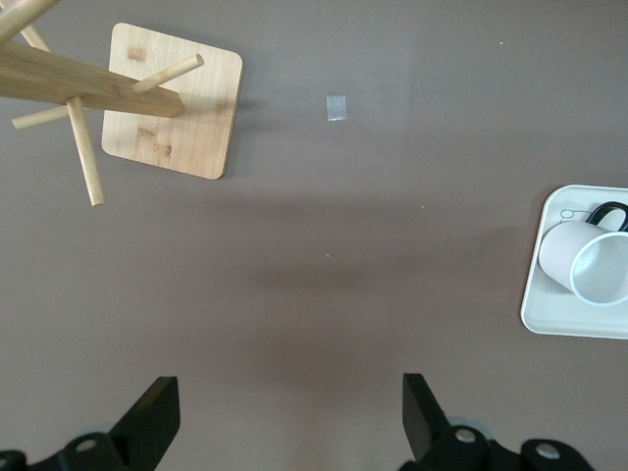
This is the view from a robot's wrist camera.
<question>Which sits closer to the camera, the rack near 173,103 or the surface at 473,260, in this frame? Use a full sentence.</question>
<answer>Comparing how far the rack near 173,103 and the surface at 473,260 are from the camera, the nearer is the rack near 173,103.</answer>
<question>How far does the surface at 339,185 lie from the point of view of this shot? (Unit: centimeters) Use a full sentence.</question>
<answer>The camera sees the surface at 339,185 at a depth of 51.5 centimeters.</answer>
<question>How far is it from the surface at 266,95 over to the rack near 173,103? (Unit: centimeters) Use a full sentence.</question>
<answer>The direct distance between the surface at 266,95 and the rack near 173,103 works out to 11.4 centimeters.</answer>
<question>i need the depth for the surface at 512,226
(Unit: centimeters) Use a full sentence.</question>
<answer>In camera coordinates, the surface at 512,226 has a depth of 52.8 centimeters.</answer>
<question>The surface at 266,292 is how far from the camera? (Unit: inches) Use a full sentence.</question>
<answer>From where the picture was taken, the surface at 266,292 is about 21.8 inches away.</answer>
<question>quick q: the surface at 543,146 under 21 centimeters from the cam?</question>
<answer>no</answer>
